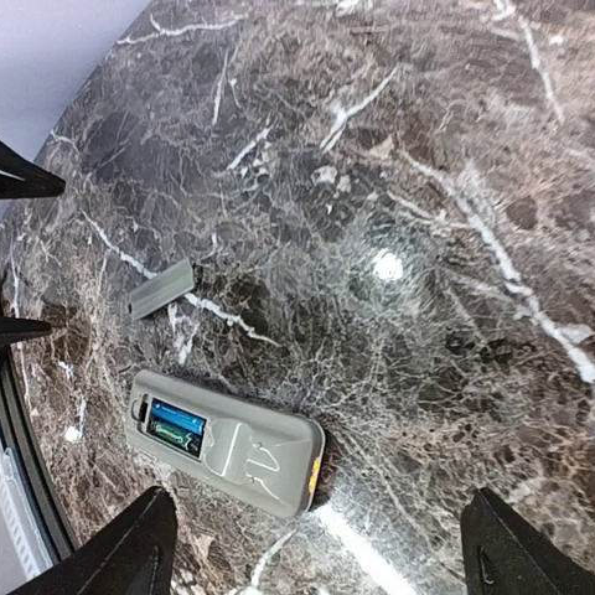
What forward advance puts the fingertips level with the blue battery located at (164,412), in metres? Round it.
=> About 0.11 m, forward only.
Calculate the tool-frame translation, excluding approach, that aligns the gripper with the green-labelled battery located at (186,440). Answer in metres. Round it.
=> In the tool frame, pointing the fingers straight at the green-labelled battery located at (186,440) calls for a shift of 0.07 m to the left and 0.07 m down.
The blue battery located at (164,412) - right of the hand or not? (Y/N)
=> N.
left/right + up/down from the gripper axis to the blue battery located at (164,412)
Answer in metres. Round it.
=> The alignment correction needed for the blue battery located at (164,412) in the gripper frame is 0.09 m to the left and 0.06 m down.
